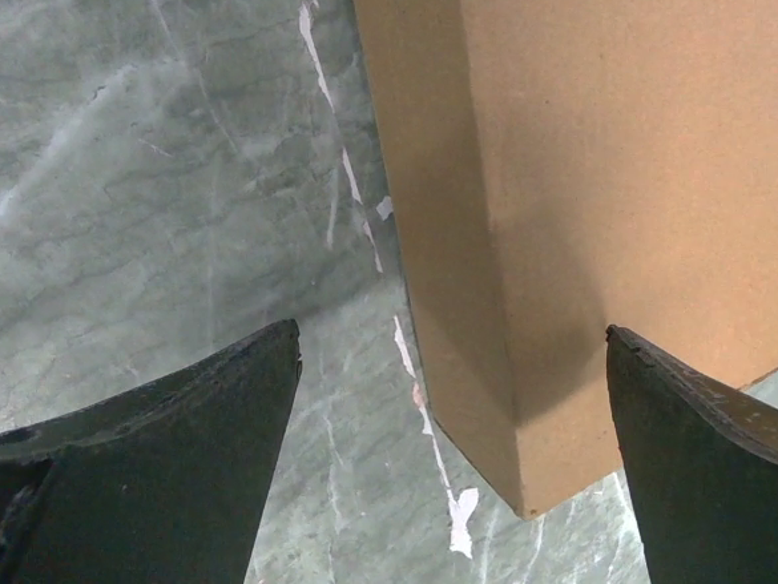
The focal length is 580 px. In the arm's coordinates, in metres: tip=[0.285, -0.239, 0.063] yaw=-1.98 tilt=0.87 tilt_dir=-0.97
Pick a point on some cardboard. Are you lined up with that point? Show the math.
Cardboard: at (643, 97)
Where the gripper would land if lowered straight down: (376, 296)
Offset right in the image ≈ 0.045 m
Offset up in the image ≈ 0.061 m
Image right, in the arm's axes = (cos(yaw), sin(yaw)) = (cos(-1.98), sin(-1.98)) = (-0.398, -0.917)
Image up, in the arm's axes = (-sin(yaw), cos(yaw)) = (0.917, -0.398)
Move = offset right · image right + offset up · image up = 0.045 · (-0.398, -0.917) + 0.061 · (0.917, -0.398) = (0.038, -0.066) m
Goal = tip + move = (0.285, -0.239) + (0.038, -0.066) = (0.323, -0.305) m
Length of the move = √(0.038² + (-0.066)²) = 0.076 m
Lined up (within 0.02 m)? 0.076 ≥ 0.02, so no
